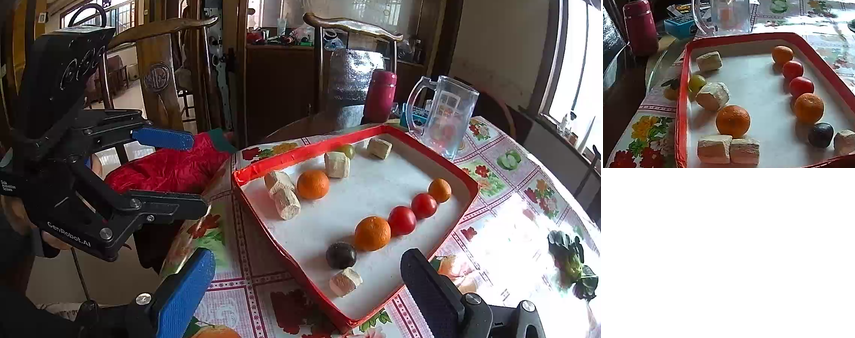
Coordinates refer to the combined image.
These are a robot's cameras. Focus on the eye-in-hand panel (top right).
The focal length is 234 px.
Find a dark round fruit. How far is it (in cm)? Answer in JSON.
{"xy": [820, 135], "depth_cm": 22.7}
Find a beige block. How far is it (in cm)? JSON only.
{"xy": [845, 142], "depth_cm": 21.8}
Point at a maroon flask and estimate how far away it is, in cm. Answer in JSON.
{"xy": [640, 27], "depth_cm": 48.0}
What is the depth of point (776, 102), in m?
0.305
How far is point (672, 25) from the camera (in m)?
0.505
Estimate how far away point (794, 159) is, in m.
0.229
